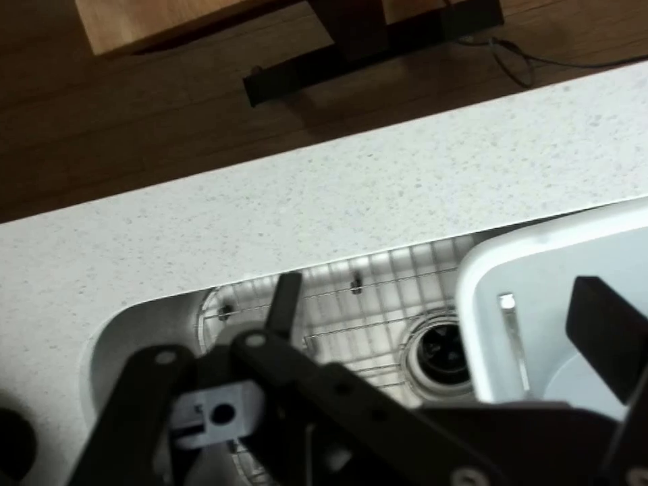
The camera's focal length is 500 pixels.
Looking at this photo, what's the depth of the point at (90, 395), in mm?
500 millimeters
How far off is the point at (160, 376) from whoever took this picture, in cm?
10.3 centimeters
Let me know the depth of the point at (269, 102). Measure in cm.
134.5 centimeters
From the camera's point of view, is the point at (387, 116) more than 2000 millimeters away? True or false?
False
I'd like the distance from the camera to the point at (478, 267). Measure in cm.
43.8 centimeters
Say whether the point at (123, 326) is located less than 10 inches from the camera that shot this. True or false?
False
